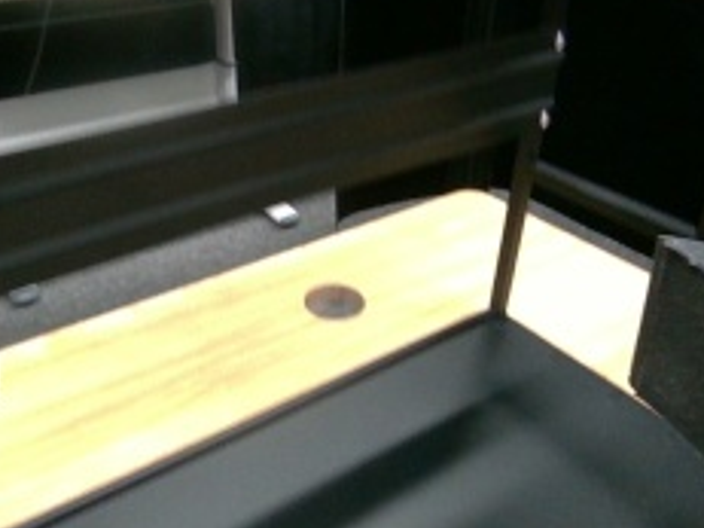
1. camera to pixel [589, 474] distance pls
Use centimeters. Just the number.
42.2
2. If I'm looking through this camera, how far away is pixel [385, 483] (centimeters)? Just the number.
39.9
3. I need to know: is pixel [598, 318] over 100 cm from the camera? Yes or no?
no
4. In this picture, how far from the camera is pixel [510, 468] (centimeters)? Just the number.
42.0
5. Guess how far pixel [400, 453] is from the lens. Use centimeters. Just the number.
41.8
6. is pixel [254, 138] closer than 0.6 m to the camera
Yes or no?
yes
